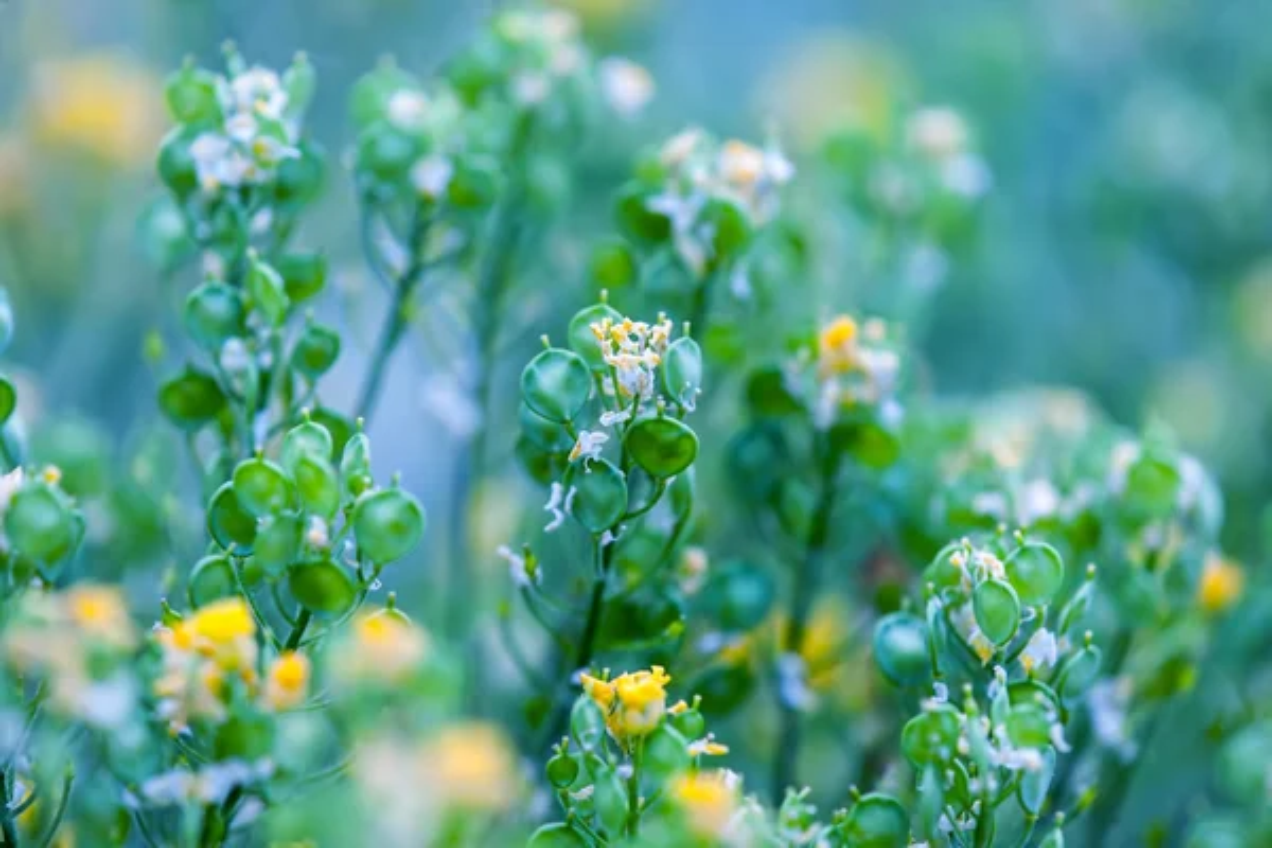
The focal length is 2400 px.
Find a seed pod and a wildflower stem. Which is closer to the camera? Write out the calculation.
Seed pod: at (386, 524), depth ≈ 11.1 cm
Wildflower stem: at (802, 617), depth ≈ 13.4 cm
Comparison: 11.1 < 13.4
Closer to the camera: seed pod
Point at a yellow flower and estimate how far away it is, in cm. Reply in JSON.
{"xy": [98, 109], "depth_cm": 16.9}
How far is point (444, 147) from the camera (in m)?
0.131
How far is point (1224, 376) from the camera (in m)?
0.179
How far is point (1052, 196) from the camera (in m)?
0.205
